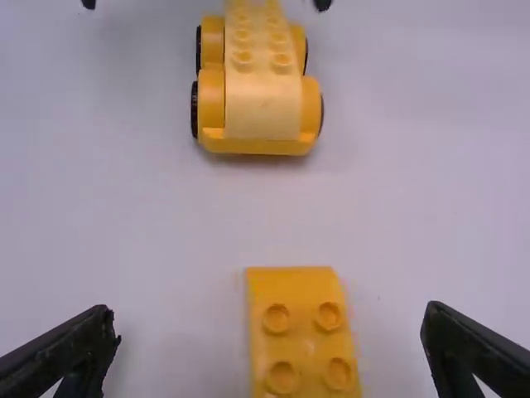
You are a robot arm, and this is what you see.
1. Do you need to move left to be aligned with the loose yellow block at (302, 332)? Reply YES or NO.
NO
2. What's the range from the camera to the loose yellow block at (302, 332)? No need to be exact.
about 10 centimeters
